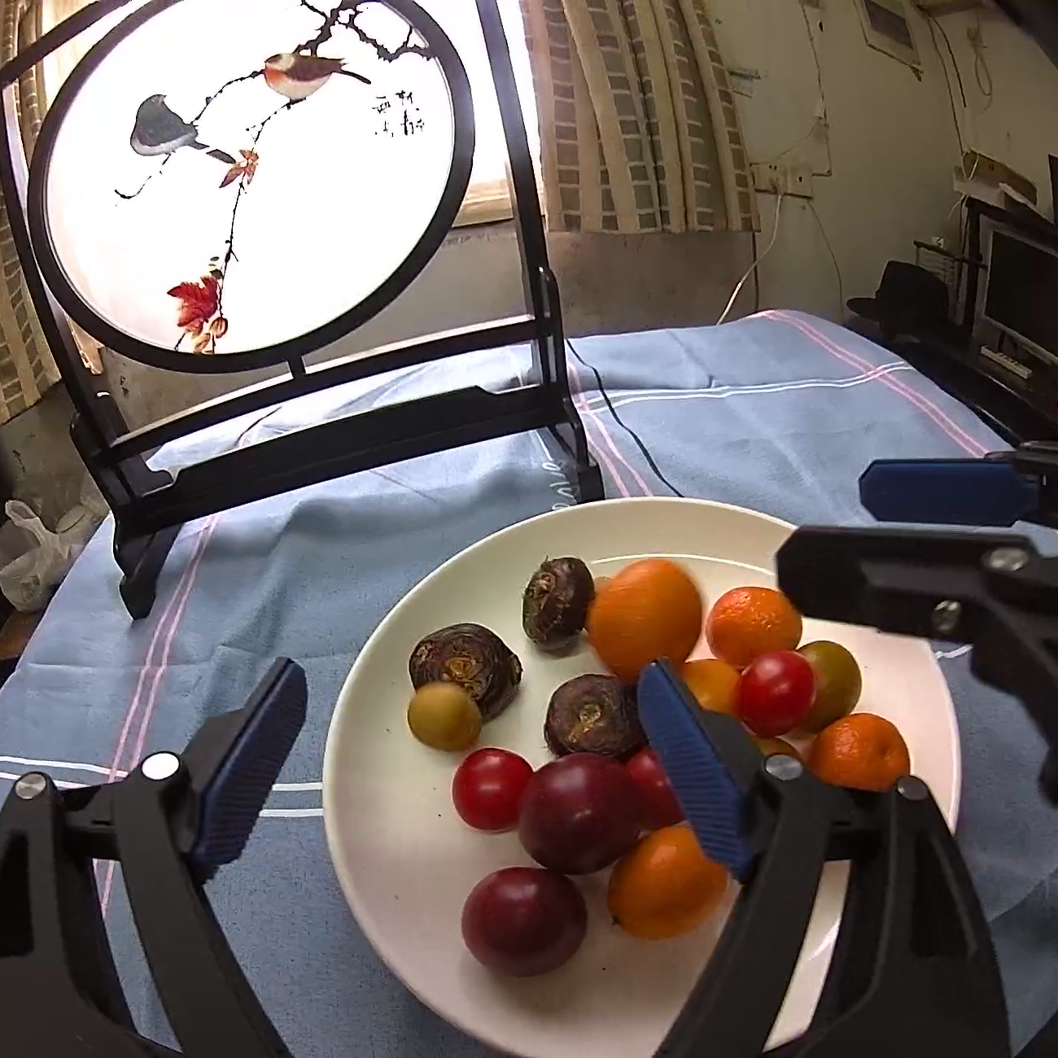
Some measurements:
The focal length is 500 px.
Before the grasp: does the small yellow-green fruit located at x=443, y=715 fit within a 70 mm grip aperture?
(A) No (B) Yes
(B)
Checking: how far is the round painted screen from my camera right now?
(A) 37 mm (B) 68 mm (C) 225 mm (D) 123 mm
(C)
Compare the plate with the dark brown wrinkled fruit located at x=557, y=593: which one is closer to the camera?
(A) the plate (B) the dark brown wrinkled fruit
(A)
